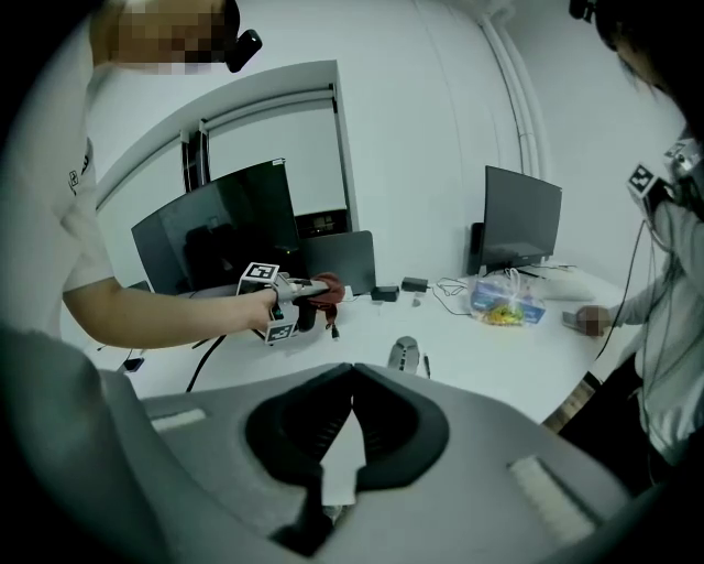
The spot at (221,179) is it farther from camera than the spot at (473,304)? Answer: no
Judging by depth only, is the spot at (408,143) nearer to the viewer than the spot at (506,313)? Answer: no
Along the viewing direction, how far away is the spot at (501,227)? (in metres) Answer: 0.497
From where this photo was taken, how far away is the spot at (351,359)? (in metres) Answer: 0.373
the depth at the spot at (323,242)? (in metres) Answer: 0.566
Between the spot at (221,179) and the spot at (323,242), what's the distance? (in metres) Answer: 0.360
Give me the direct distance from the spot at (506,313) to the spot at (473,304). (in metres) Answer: 0.096
